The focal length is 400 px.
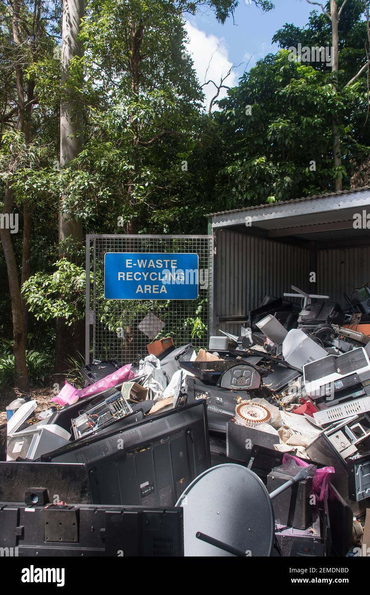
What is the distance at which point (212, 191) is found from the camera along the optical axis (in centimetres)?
862

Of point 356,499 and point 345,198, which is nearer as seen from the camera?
point 356,499

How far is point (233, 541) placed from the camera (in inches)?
74.6

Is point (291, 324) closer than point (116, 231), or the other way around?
point (291, 324)

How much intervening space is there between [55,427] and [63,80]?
21.4ft

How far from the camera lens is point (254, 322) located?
6.47m

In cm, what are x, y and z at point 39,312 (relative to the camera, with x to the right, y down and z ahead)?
(-247, 26, 688)

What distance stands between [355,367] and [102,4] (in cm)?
730

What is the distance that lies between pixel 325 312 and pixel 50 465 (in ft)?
15.7

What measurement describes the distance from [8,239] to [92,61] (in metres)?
3.74

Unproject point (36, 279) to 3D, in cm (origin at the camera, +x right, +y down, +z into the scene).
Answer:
(-251, -30, 682)

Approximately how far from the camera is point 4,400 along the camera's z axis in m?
7.74

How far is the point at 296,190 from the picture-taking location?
8.20 m

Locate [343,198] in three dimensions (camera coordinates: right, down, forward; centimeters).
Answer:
(201, -125, 511)

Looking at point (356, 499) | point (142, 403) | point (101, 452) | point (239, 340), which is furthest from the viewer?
point (239, 340)

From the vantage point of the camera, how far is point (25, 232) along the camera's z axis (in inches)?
379

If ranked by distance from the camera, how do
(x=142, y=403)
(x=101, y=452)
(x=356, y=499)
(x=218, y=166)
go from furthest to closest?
(x=218, y=166) > (x=142, y=403) > (x=356, y=499) > (x=101, y=452)

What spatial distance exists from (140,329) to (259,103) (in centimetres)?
547

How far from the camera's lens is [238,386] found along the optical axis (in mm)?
4156

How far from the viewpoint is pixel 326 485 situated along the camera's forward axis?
8.51 feet

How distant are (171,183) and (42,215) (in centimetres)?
394

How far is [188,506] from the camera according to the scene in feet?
6.38
